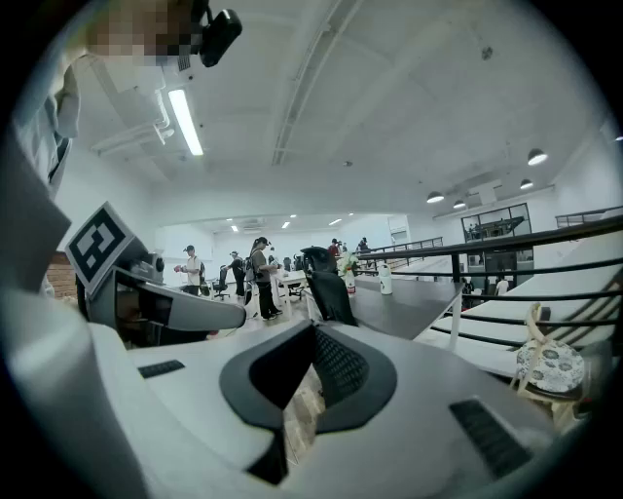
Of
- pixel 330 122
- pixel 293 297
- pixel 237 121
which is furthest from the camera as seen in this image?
pixel 293 297

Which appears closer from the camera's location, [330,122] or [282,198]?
[330,122]

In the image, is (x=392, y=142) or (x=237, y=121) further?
(x=392, y=142)

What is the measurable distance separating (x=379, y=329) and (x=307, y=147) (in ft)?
11.032

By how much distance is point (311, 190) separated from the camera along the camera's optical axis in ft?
11.142

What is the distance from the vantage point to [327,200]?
3511mm

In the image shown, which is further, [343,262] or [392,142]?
[392,142]

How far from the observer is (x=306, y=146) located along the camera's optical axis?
2.762 meters

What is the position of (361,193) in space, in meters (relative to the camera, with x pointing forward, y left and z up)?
(3.750, -1.336, 1.447)

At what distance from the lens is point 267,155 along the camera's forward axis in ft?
9.275

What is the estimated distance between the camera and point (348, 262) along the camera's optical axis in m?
1.088

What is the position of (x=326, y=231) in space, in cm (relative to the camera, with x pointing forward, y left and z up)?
(505.3, -49.2, 53.1)

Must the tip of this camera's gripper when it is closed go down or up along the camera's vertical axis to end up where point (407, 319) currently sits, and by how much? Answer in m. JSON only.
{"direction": "down", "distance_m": 0.286}

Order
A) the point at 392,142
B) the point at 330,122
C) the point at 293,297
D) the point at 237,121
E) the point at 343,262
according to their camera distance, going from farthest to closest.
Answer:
the point at 293,297 > the point at 392,142 > the point at 330,122 > the point at 237,121 > the point at 343,262

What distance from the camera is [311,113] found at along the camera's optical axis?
6.309ft

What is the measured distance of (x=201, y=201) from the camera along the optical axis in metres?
2.637

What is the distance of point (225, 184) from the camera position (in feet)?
9.217

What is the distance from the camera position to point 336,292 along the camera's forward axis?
71.7cm

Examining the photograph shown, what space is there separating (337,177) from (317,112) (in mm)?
1811

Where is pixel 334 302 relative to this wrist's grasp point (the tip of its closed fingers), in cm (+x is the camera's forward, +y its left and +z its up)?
(72.8, -13.7, -27.9)

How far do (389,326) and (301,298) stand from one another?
3.261m

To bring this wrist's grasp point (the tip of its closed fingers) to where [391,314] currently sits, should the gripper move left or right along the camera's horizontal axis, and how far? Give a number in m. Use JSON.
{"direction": "right", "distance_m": 0.416}

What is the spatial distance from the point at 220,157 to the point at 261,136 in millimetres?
1035

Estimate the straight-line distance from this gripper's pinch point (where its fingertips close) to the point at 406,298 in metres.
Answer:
0.956

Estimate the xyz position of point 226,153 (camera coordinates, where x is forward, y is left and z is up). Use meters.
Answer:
(2.474, 1.773, 1.921)

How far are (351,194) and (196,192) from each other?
146.98 inches

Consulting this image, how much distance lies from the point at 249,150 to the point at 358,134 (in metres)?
2.225
